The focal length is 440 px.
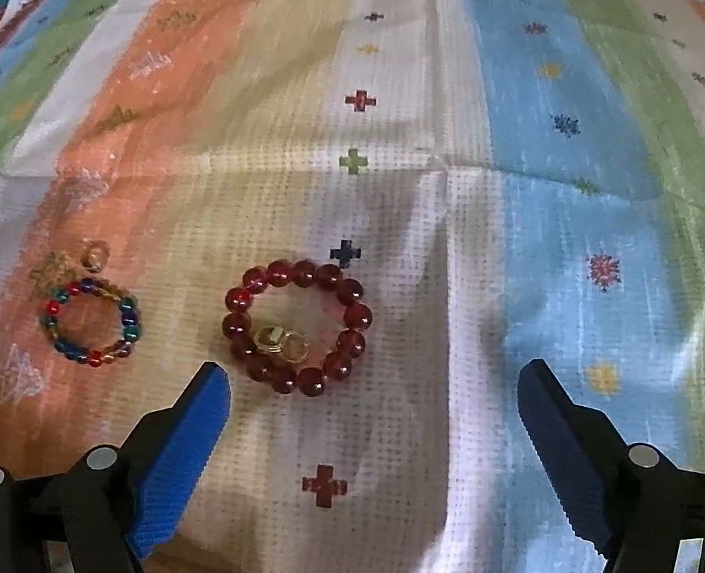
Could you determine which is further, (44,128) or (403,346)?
(44,128)

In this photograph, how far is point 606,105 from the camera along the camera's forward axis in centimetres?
26.7

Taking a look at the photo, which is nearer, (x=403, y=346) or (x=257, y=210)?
(x=403, y=346)

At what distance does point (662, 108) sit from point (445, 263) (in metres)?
0.248

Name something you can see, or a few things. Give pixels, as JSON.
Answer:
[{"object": "dark red bead bracelet", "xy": [297, 327]}]

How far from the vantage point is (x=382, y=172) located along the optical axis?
0.243m

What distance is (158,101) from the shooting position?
291 millimetres

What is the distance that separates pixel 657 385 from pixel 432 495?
0.432 ft

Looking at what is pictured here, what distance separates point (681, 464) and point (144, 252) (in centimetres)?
32.1

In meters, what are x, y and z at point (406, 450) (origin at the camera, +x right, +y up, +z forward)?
(0.022, -0.072, 0.180)

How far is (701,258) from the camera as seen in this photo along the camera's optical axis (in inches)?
8.23

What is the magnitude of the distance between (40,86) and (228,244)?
0.313 metres

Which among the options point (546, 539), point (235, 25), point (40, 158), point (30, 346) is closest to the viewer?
point (546, 539)

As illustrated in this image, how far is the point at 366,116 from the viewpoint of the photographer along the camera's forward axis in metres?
0.264

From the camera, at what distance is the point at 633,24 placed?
326mm

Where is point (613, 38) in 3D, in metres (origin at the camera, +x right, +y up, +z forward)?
(0.245, 0.233, 0.310)

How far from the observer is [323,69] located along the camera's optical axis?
287 mm

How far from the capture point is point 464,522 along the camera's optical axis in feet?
0.537
